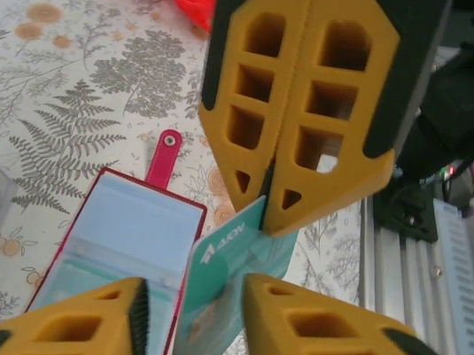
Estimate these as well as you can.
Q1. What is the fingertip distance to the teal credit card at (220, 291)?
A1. 8 millimetres

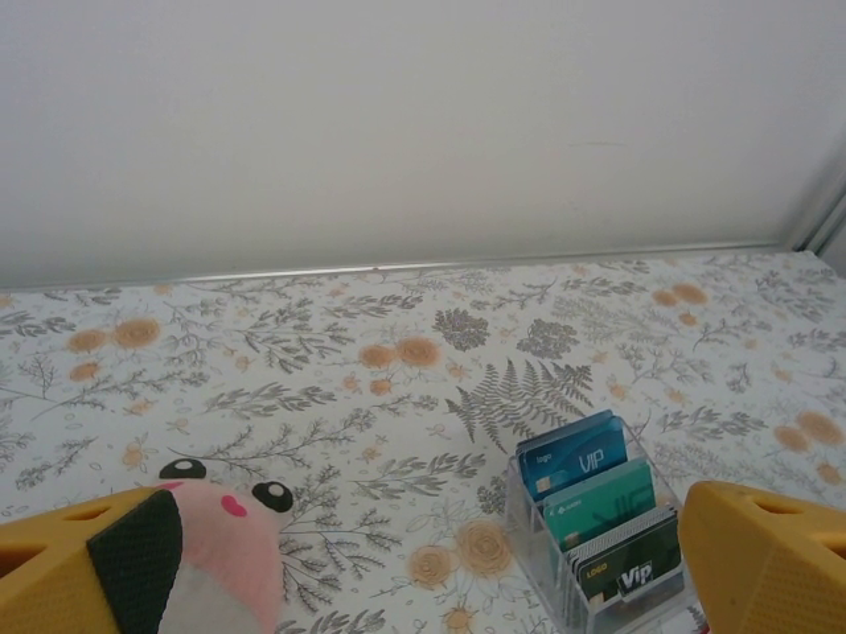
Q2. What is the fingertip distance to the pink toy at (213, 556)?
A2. 221 millimetres

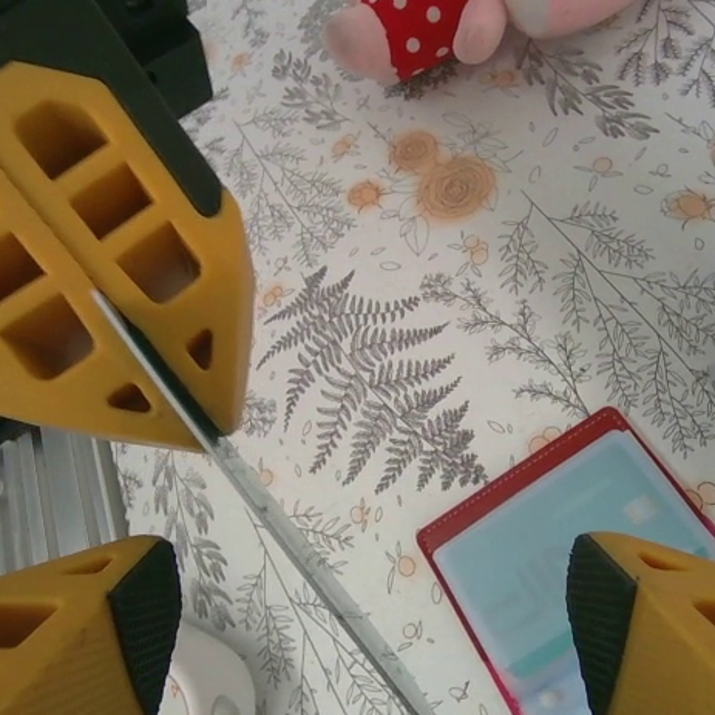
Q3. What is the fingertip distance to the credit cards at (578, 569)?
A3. 31 millimetres

